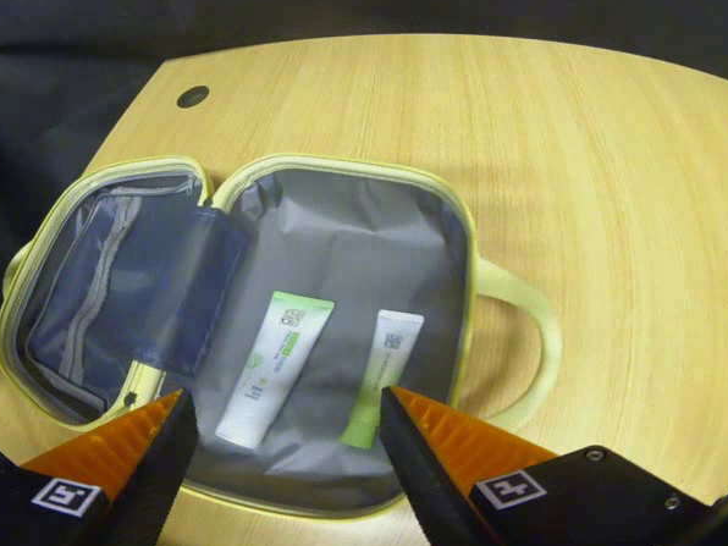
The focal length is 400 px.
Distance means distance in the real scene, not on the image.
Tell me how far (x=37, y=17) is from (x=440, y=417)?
2.451 feet

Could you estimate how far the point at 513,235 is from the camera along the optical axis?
357mm

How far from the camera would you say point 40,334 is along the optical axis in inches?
11.37

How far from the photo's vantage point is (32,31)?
34.0 centimetres

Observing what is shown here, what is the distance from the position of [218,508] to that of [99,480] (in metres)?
0.277

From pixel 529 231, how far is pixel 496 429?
0.916 ft

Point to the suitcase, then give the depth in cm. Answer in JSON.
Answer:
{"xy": [347, 227], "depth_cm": 35.7}

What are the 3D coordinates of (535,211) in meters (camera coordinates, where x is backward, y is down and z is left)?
(-0.363, -0.062, -0.174)

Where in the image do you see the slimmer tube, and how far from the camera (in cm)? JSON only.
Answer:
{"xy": [384, 360], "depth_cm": 28.5}

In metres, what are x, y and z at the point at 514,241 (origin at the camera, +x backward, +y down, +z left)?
(-0.355, -0.030, -0.145)

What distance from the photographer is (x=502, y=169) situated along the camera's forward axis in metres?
0.386

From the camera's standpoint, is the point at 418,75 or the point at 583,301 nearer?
the point at 583,301

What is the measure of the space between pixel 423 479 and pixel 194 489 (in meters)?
0.178

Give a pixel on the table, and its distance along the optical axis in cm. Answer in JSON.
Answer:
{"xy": [591, 185], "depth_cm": 36.5}

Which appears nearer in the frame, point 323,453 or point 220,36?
point 323,453

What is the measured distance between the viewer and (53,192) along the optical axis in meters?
0.757

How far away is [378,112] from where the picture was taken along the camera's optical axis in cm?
44.0

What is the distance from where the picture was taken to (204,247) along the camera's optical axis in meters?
0.305

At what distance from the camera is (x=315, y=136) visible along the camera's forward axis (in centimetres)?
43.9

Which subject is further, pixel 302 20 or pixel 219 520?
pixel 302 20
